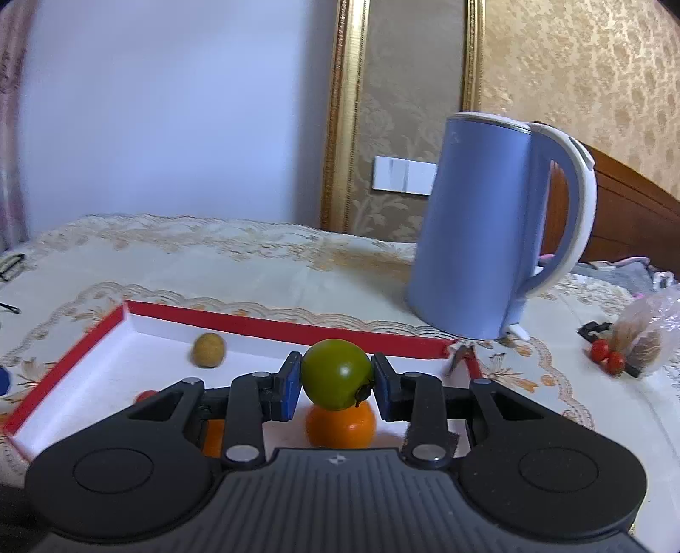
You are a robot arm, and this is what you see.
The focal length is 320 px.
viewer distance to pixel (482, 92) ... 744mm.
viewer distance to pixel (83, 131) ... 725mm.
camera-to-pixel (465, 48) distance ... 645mm.
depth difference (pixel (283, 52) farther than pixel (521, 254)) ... 433mm.
